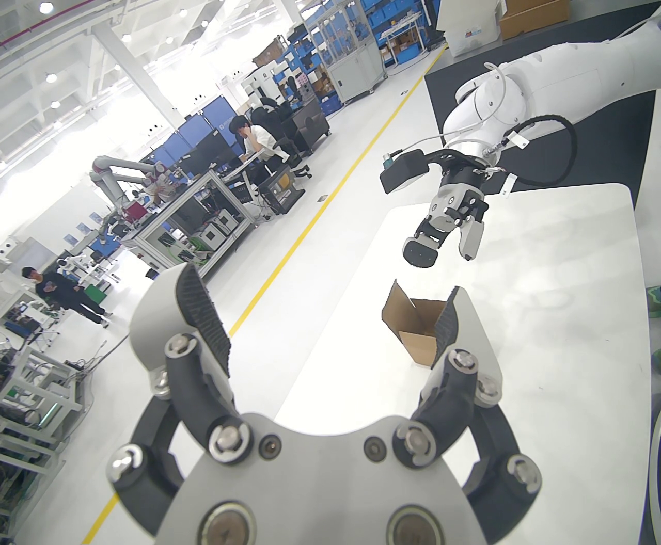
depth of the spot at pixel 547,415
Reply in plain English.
It's roughly 0.33 m from the lens.

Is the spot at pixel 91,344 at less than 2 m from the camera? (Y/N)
N.

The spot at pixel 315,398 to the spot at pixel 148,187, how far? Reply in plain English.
I get 3.68 m.

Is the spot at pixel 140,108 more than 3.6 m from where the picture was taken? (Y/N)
Y.

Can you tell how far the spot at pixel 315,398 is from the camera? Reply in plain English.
Roughly 0.56 m from the viewpoint.

